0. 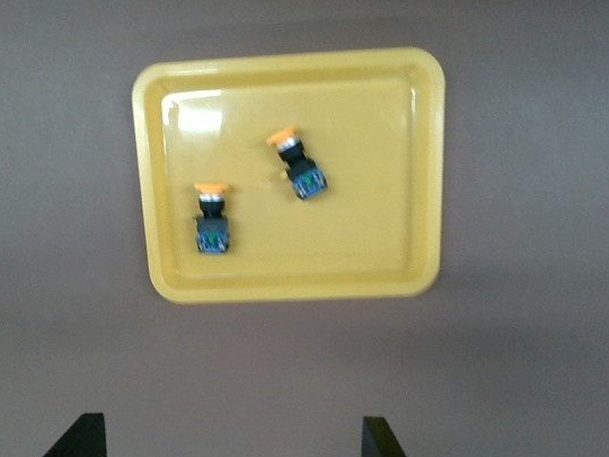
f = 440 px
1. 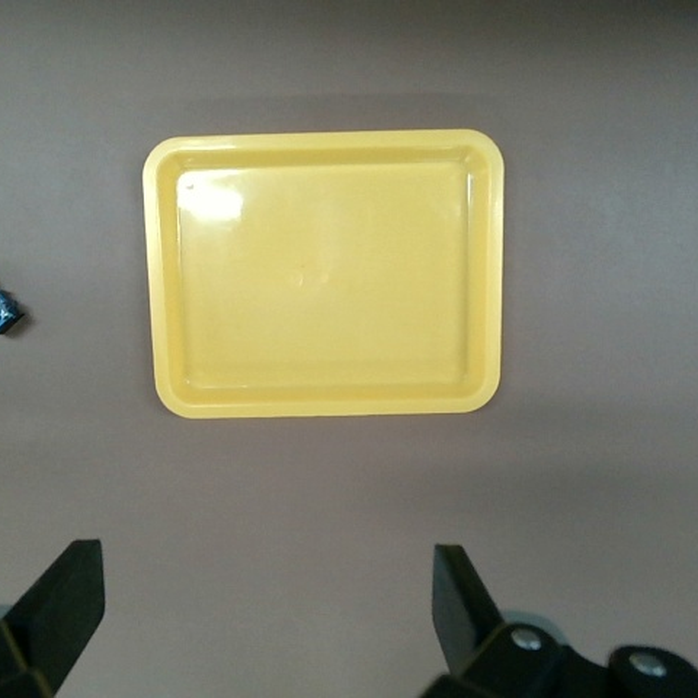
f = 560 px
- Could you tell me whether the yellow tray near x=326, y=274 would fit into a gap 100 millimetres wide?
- No.
